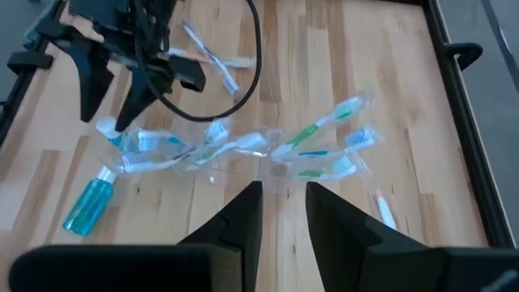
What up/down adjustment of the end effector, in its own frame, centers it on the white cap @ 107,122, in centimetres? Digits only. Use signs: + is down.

2.4

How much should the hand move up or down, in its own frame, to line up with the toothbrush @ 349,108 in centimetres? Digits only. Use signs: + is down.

-0.3

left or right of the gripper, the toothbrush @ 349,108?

right

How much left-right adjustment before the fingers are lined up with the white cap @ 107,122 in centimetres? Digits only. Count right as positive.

-18.7

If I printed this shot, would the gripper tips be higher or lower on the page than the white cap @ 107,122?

lower

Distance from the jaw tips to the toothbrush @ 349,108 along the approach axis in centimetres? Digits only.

14.8

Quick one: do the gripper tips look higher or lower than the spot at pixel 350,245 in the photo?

higher

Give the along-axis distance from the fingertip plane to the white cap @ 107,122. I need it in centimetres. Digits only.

19.7

